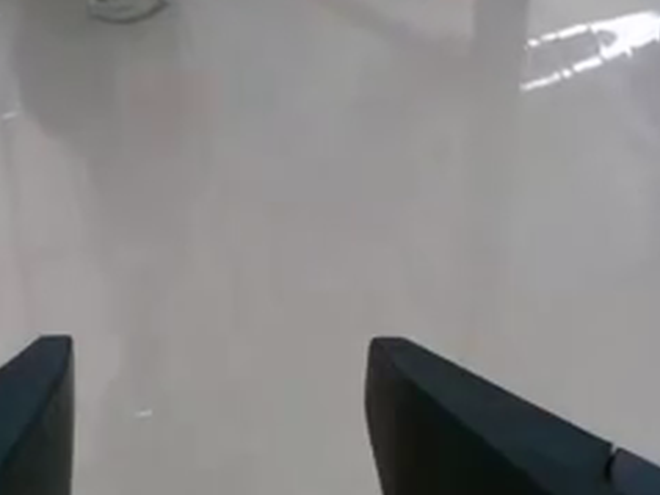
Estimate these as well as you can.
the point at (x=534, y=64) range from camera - 0.492 metres.
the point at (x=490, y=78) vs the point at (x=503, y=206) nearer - The point at (x=503, y=206).
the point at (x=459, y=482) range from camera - 0.086 metres.
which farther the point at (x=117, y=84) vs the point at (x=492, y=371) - The point at (x=117, y=84).
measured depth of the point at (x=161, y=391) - 0.359 metres.
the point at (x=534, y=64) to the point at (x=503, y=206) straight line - 0.108 metres.
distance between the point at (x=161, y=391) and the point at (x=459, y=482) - 0.286 metres.
